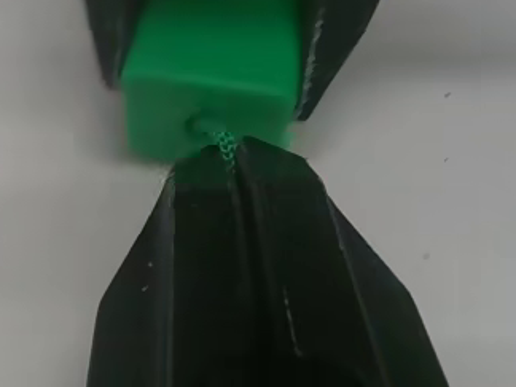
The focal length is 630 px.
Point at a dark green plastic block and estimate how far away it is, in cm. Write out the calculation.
Pixel: (215, 58)
Opposite edges: (130, 52), (300, 69)
Apparent size = sqrt((300 - 130)^2 + (69 - 52)^2) = 171 px
True size: about 2.7 cm
Depth = focal length * true size / apparent size = 630 * 2.7 / 171 = 9.9 cm
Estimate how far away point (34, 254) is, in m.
0.11
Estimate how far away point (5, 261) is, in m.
0.11
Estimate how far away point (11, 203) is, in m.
0.12
